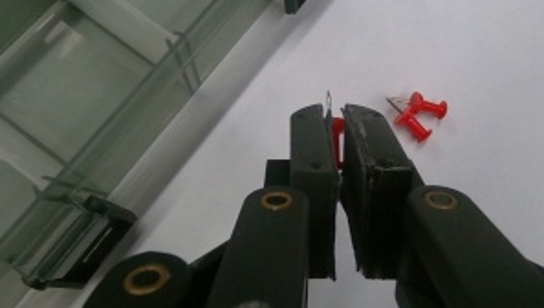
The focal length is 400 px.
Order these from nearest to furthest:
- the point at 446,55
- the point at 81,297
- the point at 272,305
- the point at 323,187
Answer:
the point at 272,305
the point at 323,187
the point at 81,297
the point at 446,55

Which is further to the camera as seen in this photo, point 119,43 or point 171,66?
point 119,43

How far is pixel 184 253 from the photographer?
0.14 m

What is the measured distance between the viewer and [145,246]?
14.0 cm

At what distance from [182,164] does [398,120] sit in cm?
8.2

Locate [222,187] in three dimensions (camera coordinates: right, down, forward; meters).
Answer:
(-0.017, 0.012, 0.144)

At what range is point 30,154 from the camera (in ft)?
0.41

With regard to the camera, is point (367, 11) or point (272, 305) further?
point (367, 11)

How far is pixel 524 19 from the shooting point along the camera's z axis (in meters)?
0.16

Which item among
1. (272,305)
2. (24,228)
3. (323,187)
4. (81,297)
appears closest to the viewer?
(272,305)

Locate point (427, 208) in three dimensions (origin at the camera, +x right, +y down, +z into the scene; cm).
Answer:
(2.6, 0.9, 6.5)

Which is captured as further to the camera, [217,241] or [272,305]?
[217,241]

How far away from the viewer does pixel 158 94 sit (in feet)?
0.38

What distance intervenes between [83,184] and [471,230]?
94mm

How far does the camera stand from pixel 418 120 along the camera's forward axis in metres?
0.15

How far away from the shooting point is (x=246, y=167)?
14.6 cm

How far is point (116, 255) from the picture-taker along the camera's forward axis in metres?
0.14

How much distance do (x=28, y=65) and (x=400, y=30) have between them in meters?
0.14

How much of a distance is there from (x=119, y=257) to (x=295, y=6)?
109 millimetres

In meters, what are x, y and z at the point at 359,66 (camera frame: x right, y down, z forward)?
(0.035, -0.035, 0.155)

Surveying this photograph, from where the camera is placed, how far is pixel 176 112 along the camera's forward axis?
14.1 cm

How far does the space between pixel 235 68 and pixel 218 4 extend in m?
0.04

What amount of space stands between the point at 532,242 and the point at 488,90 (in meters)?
0.06
